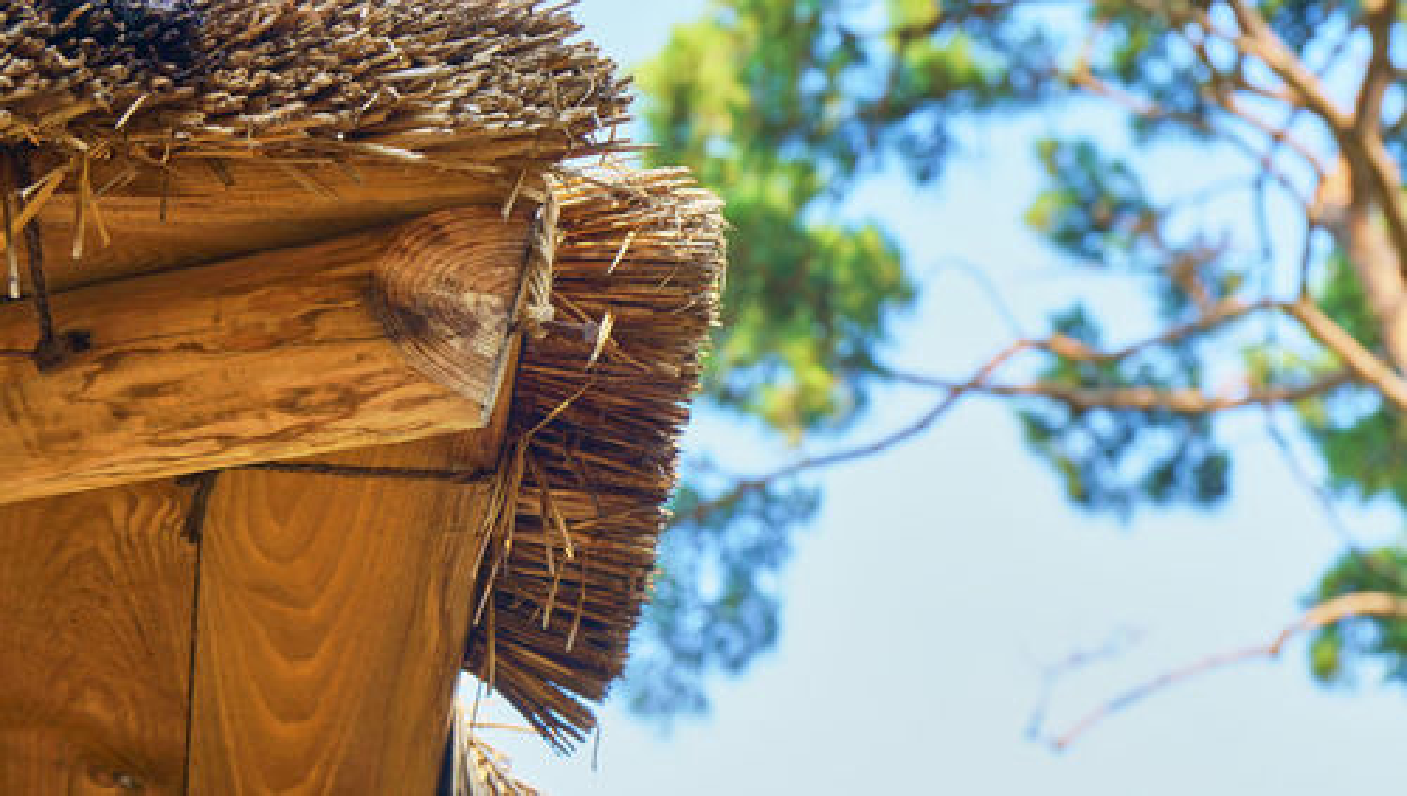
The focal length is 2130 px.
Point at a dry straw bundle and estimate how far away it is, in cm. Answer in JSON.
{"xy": [595, 440], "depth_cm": 189.3}
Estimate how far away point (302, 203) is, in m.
1.608
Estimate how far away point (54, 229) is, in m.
1.593
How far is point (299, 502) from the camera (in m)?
1.834
